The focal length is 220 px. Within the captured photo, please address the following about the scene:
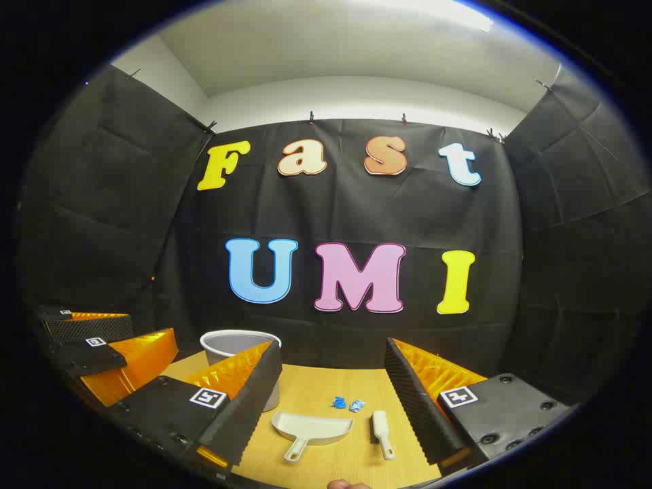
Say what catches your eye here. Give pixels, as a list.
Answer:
- small white broom (382, 431)
- white dustpan (312, 428)
- grey-white garbage bin (236, 343)
- wooden desktop (331, 465)

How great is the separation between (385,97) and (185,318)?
2.001 m

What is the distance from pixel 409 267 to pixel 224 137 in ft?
4.093

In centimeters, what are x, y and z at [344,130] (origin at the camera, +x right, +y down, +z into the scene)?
(8.9, -65.2, 95.9)

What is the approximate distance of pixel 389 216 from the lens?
2.838ft

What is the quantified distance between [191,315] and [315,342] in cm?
65.6

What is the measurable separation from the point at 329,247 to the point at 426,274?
0.420 m

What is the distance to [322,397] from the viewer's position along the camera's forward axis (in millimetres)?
583

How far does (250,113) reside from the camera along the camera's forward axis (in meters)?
1.238

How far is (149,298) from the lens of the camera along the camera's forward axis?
750 mm

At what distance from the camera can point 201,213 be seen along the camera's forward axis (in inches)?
37.57

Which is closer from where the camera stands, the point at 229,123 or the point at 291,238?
the point at 291,238

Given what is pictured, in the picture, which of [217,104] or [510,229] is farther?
[217,104]

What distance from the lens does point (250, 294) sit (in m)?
0.890

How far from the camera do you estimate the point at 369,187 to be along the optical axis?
89.4 cm

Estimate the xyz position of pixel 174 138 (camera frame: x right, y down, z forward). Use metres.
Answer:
(-0.782, -0.620, 0.790)

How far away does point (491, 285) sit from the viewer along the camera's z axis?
77.0 cm
